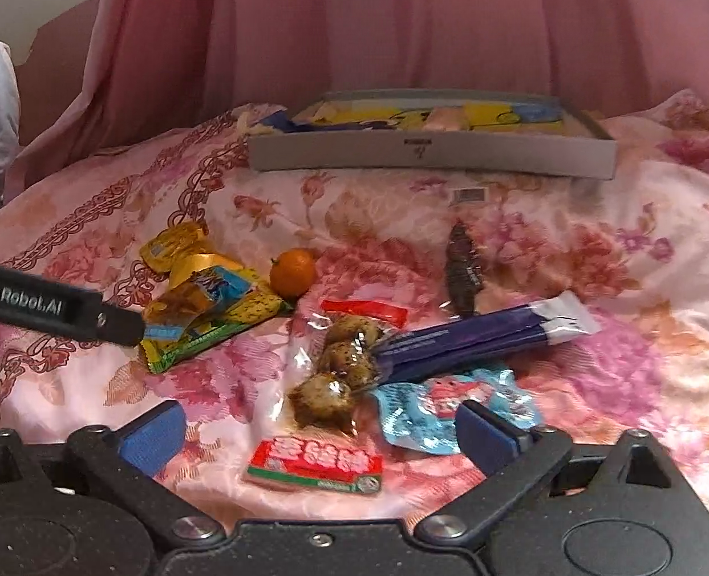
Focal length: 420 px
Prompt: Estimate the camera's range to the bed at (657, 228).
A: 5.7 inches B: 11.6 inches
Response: B: 11.6 inches

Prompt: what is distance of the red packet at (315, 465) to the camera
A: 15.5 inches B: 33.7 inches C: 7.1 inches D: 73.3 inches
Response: C: 7.1 inches

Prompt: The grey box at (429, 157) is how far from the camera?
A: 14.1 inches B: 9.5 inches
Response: A: 14.1 inches

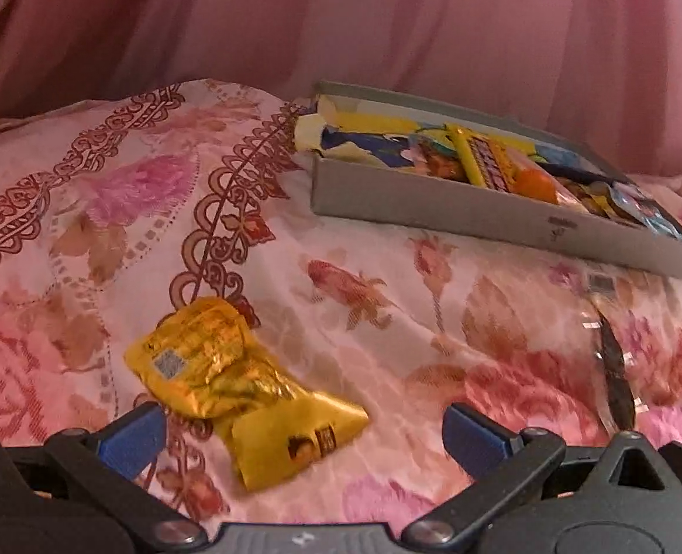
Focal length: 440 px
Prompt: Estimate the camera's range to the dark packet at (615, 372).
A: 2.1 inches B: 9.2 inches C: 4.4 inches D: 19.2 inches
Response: B: 9.2 inches

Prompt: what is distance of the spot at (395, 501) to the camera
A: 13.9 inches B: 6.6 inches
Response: B: 6.6 inches

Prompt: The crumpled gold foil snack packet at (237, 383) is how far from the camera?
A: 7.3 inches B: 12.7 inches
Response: A: 7.3 inches

